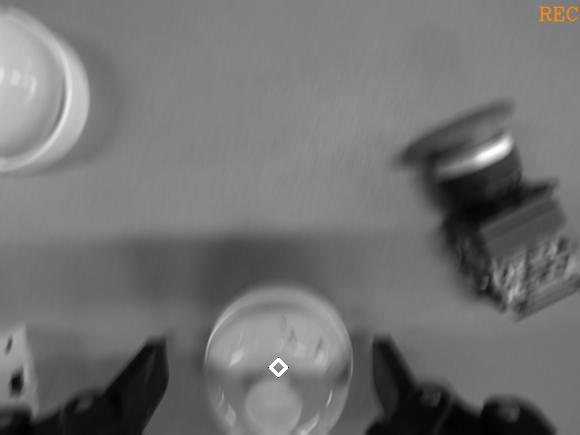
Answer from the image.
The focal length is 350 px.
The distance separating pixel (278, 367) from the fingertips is 1.6 inches.
